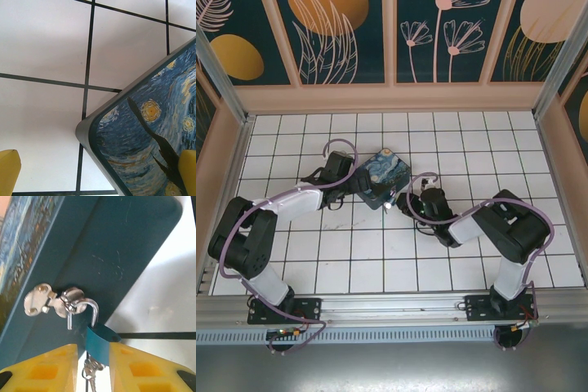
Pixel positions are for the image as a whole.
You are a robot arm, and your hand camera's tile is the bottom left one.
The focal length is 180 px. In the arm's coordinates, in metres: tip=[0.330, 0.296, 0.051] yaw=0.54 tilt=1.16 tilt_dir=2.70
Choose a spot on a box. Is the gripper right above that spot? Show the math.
Box: at (126, 234)
Spot straight below the gripper: (140, 353)
Offset right in the image ≈ 0.025 m, ignoring height (the point only appears left of the landing spot because of the viewpoint)
Offset up in the image ≈ 0.062 m
Image right, in the arm's axes = (cos(yaw), sin(yaw)) = (cos(0.54), sin(0.54)) = (0.858, 0.514)
Image up, in the arm's axes = (-sin(yaw), cos(yaw)) = (-0.514, 0.858)
Move = offset right × image right + offset up × image up = 0.025 × (0.858, 0.514) + 0.062 × (-0.514, 0.858) = (-0.010, 0.066) m
New position = tip + move = (0.330, 0.296) + (-0.010, 0.066) = (0.320, 0.362) m
Length of the move = √((-0.010)² + 0.066²) = 0.067 m
Lined up (within 0.02 m)? 0.067 ≥ 0.02, so no
